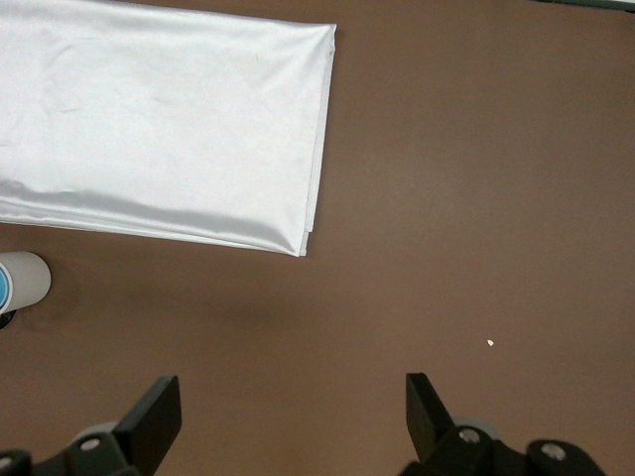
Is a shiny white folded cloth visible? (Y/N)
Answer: Y
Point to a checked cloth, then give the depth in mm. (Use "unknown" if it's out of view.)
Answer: unknown
